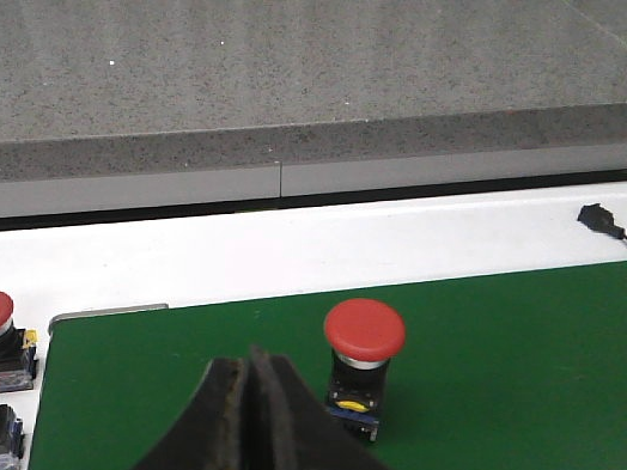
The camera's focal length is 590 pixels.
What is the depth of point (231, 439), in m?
0.085
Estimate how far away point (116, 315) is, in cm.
39.2
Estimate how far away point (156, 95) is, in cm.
56.5
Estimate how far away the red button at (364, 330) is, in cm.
27.7
